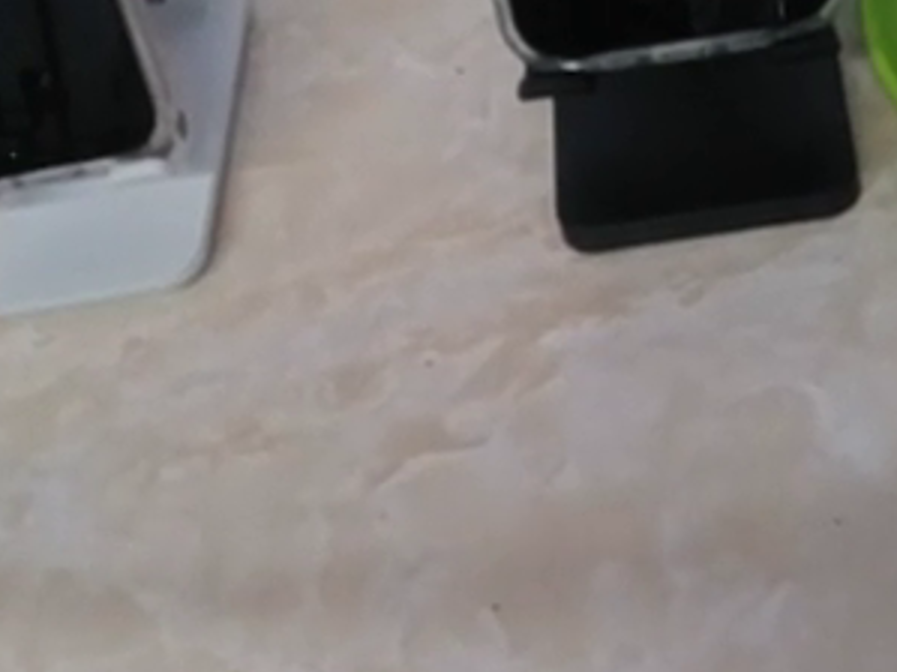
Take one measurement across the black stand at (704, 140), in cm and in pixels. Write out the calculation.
Real span ≈ 6.9 cm
Edges: (557, 163), (848, 118)
Apparent span = √((848 − 557)² + (163 − 118)²) = 294 px
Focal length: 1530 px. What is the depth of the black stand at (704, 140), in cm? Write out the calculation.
Depth = focal length × real span ÷ apparent span = 1530 × 6.9 ÷ 294 = 35.9 cm
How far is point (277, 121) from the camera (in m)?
0.404
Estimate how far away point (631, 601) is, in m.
0.304
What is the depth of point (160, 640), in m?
0.324
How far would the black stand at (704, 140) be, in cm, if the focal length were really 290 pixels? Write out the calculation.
Depth = focal length × real span ÷ apparent span = 290 × 6.9 ÷ 294 = 6.8 cm
